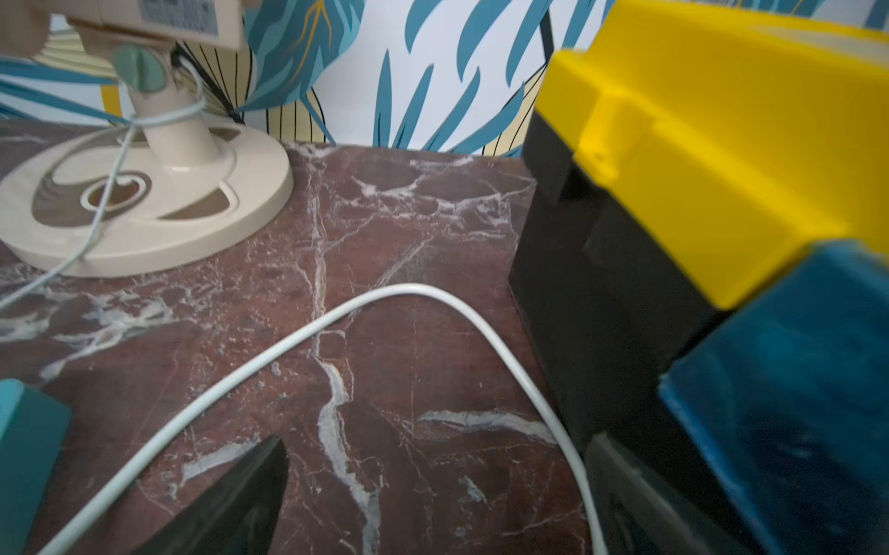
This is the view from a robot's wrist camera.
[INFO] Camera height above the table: 19.0 cm
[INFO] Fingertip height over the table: 8.7 cm
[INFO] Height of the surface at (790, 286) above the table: 14.8 cm
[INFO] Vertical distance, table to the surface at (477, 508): 0.0 cm
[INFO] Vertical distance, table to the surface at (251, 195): 2.2 cm
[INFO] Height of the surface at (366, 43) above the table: 9.7 cm
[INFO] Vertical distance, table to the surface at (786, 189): 15.9 cm
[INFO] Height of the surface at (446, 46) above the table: 10.2 cm
